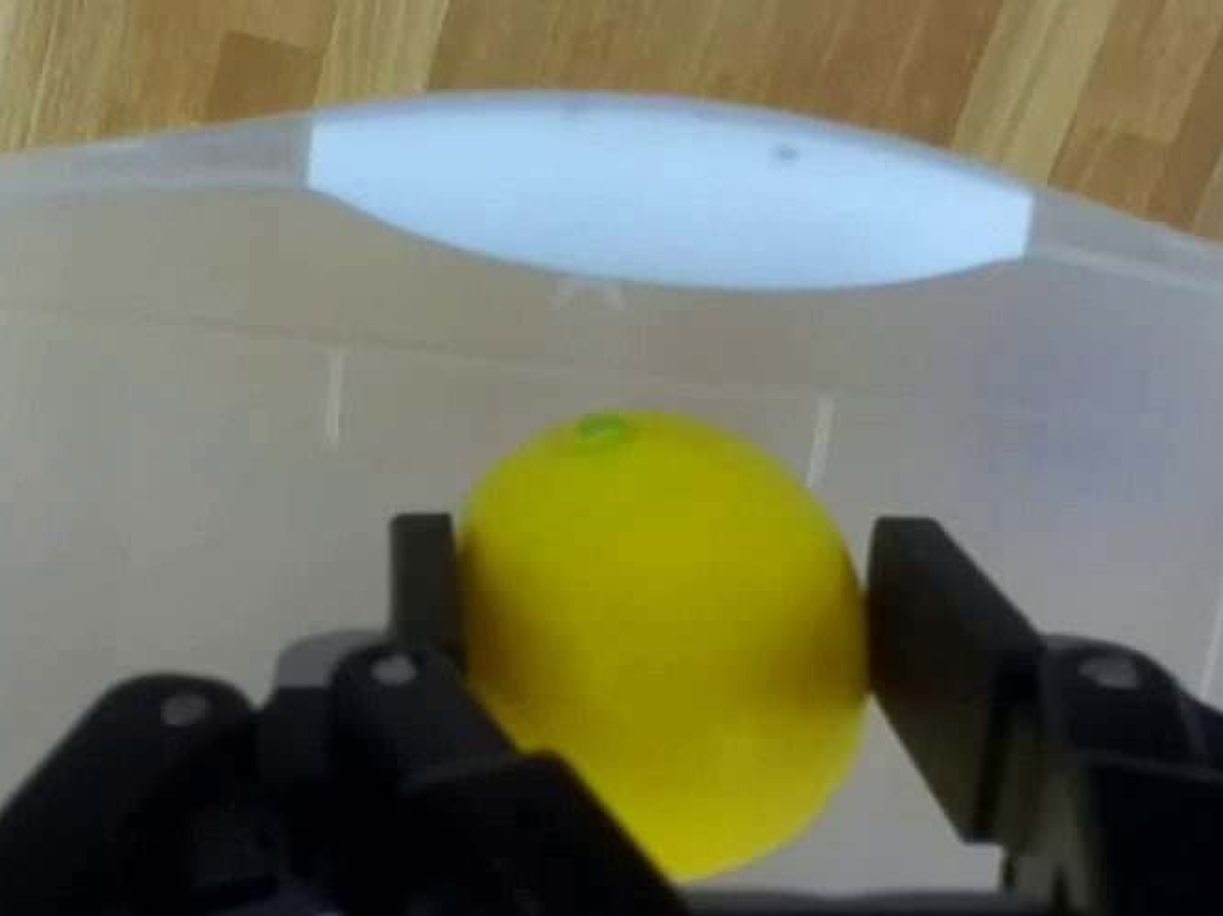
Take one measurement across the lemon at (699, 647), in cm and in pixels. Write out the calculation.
Real size ~ 5.5 cm
Opposite edges: (492, 468), (844, 773)
Size in pixels = sqrt((844 - 492)**2 + (773 - 468)**2) = 466 px
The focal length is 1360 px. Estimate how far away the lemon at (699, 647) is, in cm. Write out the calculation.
Distance = focal length * real size / size in pixels = 1360 * 5.5 / 466 = 16.1 cm
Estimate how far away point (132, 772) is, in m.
0.108
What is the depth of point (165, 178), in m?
0.154
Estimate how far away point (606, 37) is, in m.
0.350
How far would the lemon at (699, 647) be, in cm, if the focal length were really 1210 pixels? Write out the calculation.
Distance = focal length * real size / size in pixels = 1210 * 5.5 / 466 = 14.3 cm
